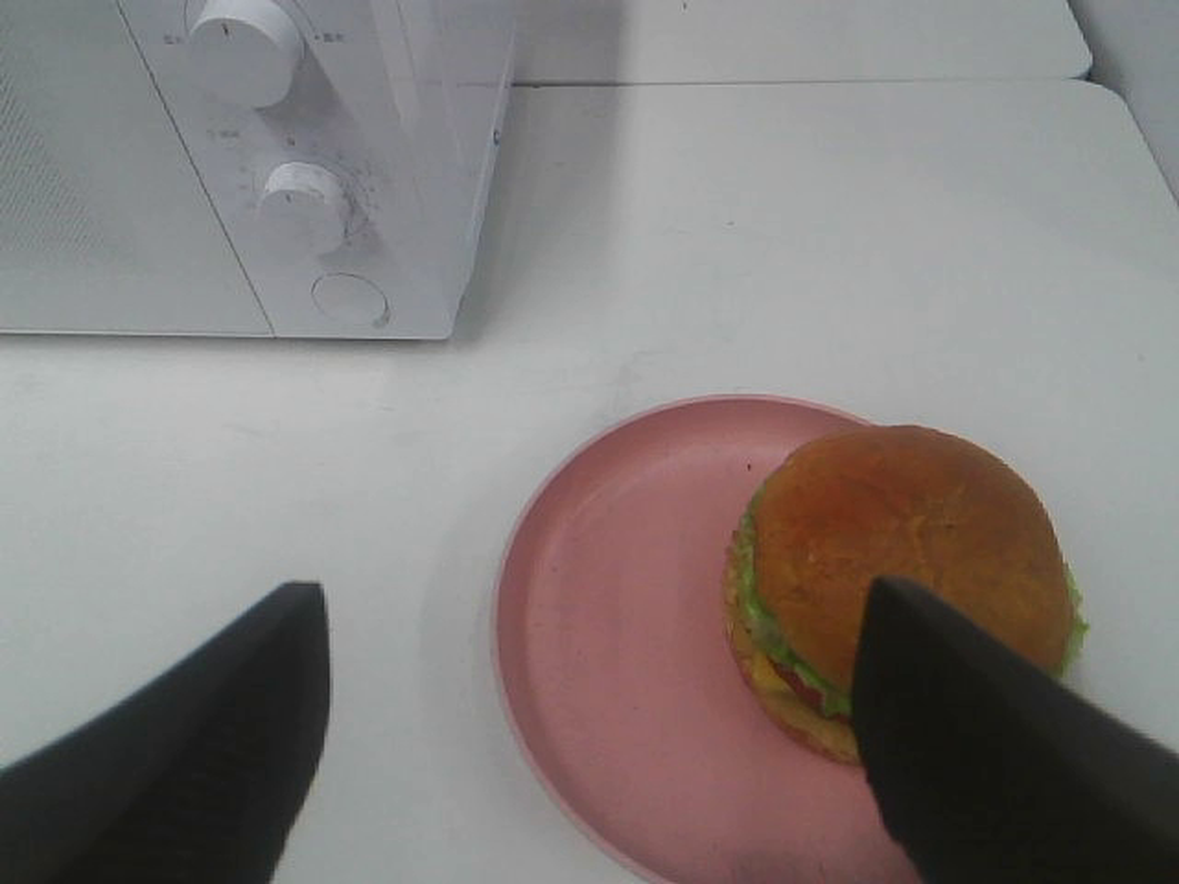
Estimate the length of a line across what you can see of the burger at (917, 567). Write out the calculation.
True size ~ 11.8 cm
Endpoints: (733, 646), (1046, 512)
Apparent size = sqrt((1046 - 733)**2 + (646 - 512)**2) = 340 px
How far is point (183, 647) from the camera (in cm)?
39.0
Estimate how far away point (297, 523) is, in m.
0.425
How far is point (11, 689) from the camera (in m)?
0.382
